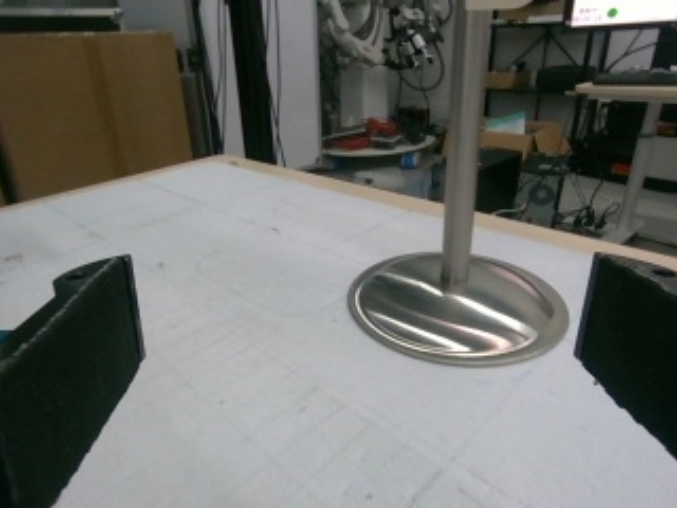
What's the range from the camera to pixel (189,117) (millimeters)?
Roughly 2142 mm.
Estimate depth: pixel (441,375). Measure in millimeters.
The camera is 260 mm from pixel (441,375).
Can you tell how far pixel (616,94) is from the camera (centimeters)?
Close to 137.7 cm.
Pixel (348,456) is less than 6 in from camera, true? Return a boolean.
false
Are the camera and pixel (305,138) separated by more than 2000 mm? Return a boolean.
true
